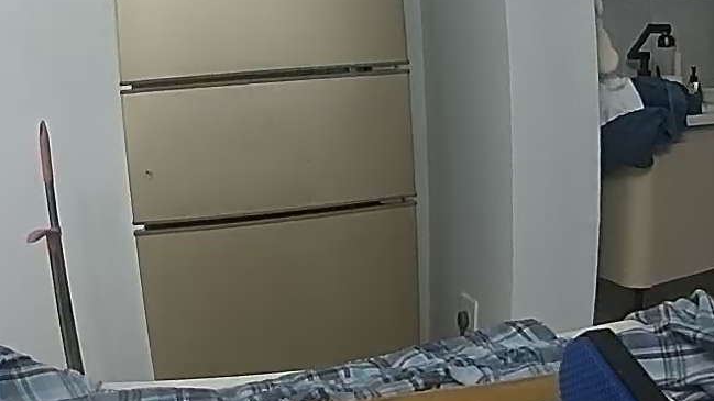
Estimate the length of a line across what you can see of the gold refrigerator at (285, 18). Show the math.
Actual size: about 50.7 cm
Edges: (118, 29), (401, 11)
Apparent size = sqrt((401 - 118)^2 + (29 - 11)^2) = 284 px
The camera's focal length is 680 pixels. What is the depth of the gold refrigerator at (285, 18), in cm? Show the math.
Depth = focal length * actual size / apparent size = 680 * 50.7 / 284 = 121.4 cm
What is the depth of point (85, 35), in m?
1.593
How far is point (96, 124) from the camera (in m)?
1.614
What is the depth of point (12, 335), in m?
1.609
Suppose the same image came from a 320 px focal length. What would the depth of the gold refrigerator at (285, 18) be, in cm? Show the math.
Depth = focal length * actual size / apparent size = 320 * 50.7 / 284 = 57.1 cm
